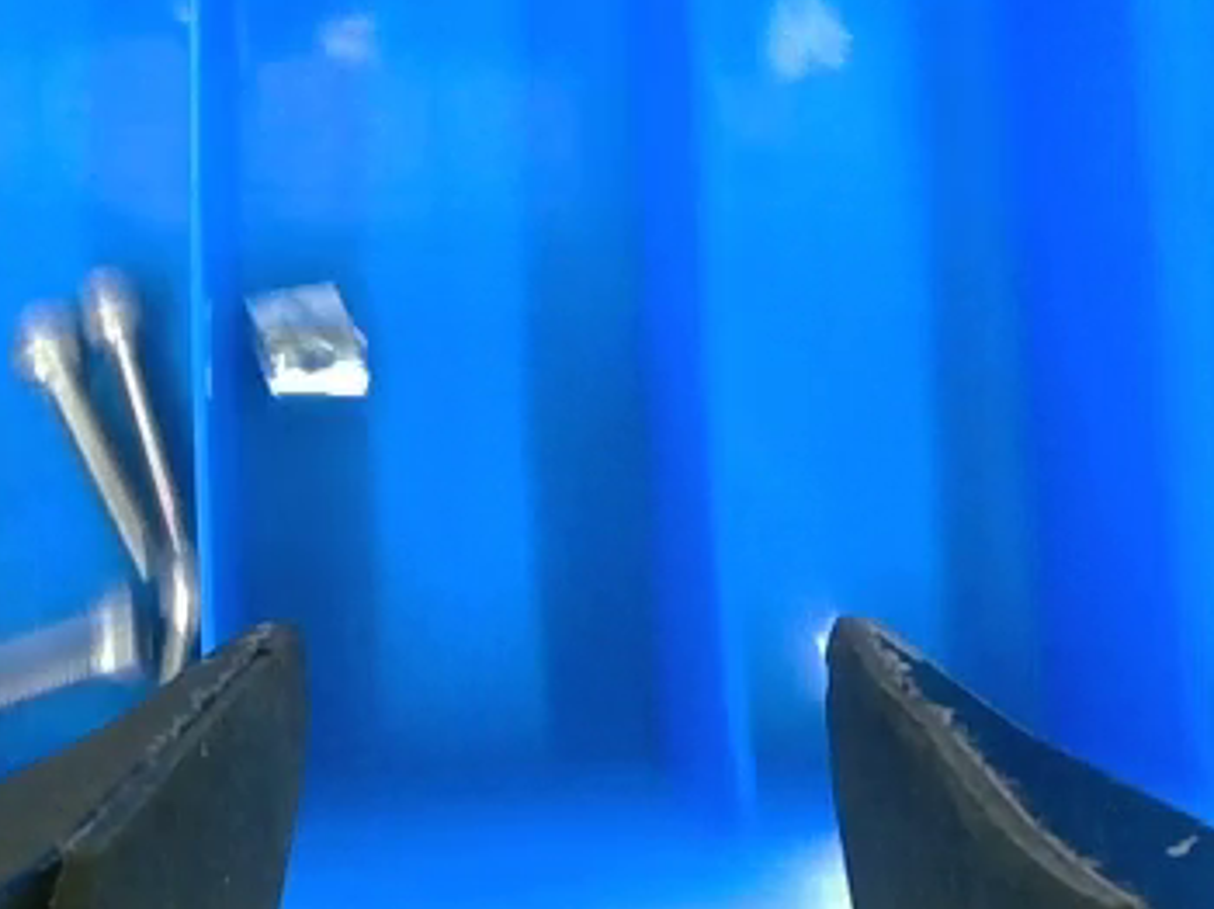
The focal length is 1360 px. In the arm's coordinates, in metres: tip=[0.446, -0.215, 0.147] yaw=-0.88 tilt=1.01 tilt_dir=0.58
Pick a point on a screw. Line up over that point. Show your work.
Screw: at (105, 303)
Where the gripper would land: (464, 659)
Error right in the image ~ -0.068 m
Error up in the image ~ 0.065 m
Image right, in the arm's axes = (cos(yaw), sin(yaw)) = (cos(-0.88), sin(-0.88)) = (0.637, -0.771)
Image up, in the arm's axes = (-sin(yaw), cos(yaw)) = (0.771, 0.637)
Move = error right * image right + error up * image up = -0.068 * (0.637, -0.771) + 0.065 * (0.771, 0.637) = (0.007, 0.094) m
New position = tip + move = (0.446, -0.215) + (0.007, 0.094) = (0.453, -0.121) m
Distance to move = sqrt(0.007**2 + 0.094**2) = 0.094 m
Already lined up (within 0.02 m)? 0.094 >= 0.02, so no
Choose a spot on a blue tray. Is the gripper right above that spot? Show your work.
Blue tray: at (962, 147)
Where the gripper would land: (464, 659)
Error right in the image ~ 0.103 m
Error up in the image ~ 0.106 m
Image right, in the arm's axes = (cos(yaw), sin(yaw)) = (cos(-0.88), sin(-0.88)) = (0.637, -0.771)
Image up, in the arm's axes = (-sin(yaw), cos(yaw)) = (0.771, 0.637)
Move = error right * image right + error up * image up = 0.103 * (0.637, -0.771) + 0.106 * (0.771, 0.637) = (0.147, -0.012) m
New position = tip + move = (0.446, -0.215) + (0.147, -0.012) = (0.593, -0.227) m
Distance to move = sqrt(0.147**2 + (-0.012)**2) = 0.147 m
Lined up (within 0.02 m)? 0.147 >= 0.02, so no
